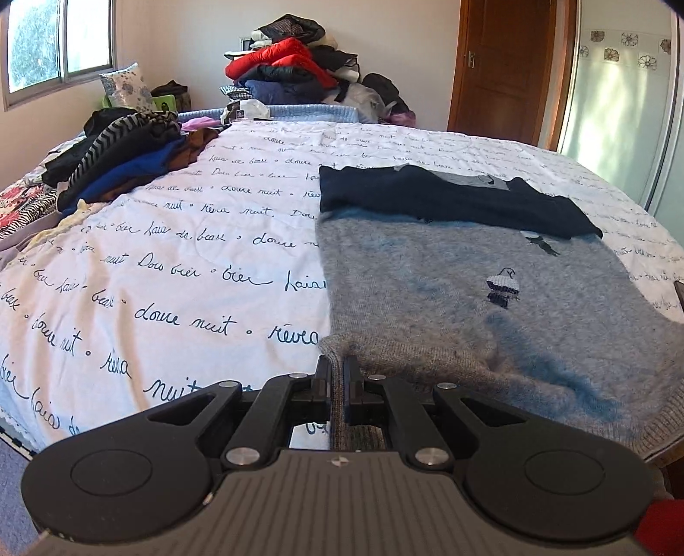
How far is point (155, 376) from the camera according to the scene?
0.628 ft

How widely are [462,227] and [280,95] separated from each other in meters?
1.711

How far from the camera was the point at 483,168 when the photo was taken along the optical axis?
23.89 inches

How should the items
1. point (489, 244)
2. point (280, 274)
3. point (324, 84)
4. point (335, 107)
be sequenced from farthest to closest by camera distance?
1. point (324, 84)
2. point (335, 107)
3. point (489, 244)
4. point (280, 274)

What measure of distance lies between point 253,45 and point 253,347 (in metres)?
2.418

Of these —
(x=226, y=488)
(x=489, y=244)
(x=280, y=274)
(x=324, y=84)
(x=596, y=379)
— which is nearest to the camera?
(x=226, y=488)

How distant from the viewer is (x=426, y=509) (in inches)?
1.73

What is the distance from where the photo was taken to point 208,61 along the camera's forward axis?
2.137 m

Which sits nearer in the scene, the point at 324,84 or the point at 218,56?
the point at 324,84

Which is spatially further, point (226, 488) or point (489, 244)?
point (489, 244)

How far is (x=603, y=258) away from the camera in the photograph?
349mm

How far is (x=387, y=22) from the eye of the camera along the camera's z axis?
1935 millimetres

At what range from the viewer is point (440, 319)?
246 millimetres

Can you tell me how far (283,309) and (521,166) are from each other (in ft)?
2.299

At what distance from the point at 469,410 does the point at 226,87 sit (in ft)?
7.111

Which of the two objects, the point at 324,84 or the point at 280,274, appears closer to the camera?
the point at 280,274

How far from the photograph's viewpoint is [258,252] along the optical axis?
1.058 feet

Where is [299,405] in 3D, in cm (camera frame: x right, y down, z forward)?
(-1.3, 3.9, 9.3)

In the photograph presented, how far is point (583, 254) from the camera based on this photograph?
352mm

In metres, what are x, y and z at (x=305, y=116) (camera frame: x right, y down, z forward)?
(-0.137, -0.615, 1.117)

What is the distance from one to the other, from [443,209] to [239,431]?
0.379m

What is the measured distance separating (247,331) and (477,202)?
34.1cm

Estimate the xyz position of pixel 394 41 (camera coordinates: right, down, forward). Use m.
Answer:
(0.419, -1.887, 2.034)
